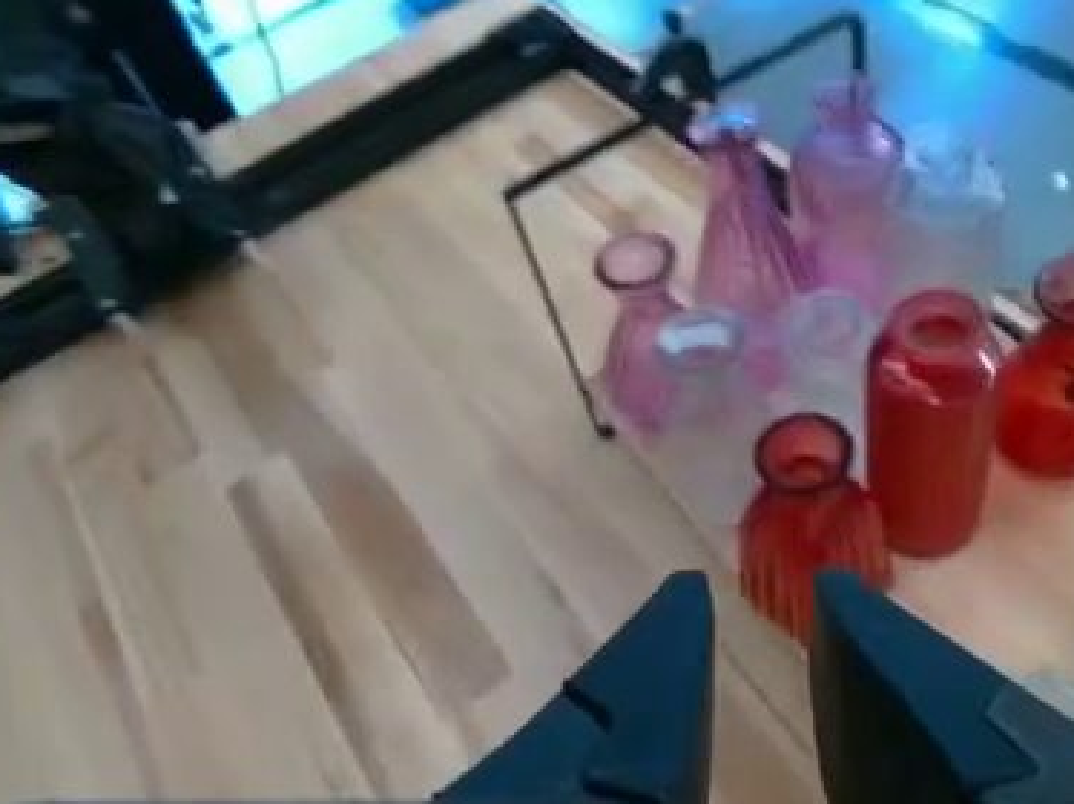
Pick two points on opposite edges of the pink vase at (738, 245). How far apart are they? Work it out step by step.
Actual span ≈ 11.1 cm
Edge pixels: (693, 128), (783, 358)
Apparent span = √((783 - 693)² + (358 - 128)²) = 247 px
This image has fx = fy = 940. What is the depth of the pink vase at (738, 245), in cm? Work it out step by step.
Distance from the camera = focal length · actual span / apparent span = 940 · 11.1 / 247 = 42.2 cm
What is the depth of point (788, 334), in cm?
42.8
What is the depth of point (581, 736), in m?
0.066
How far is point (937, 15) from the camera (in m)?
2.266
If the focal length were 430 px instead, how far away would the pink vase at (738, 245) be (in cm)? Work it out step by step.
Distance from the camera = focal length · actual span / apparent span = 430 · 11.1 / 247 = 19.3 cm
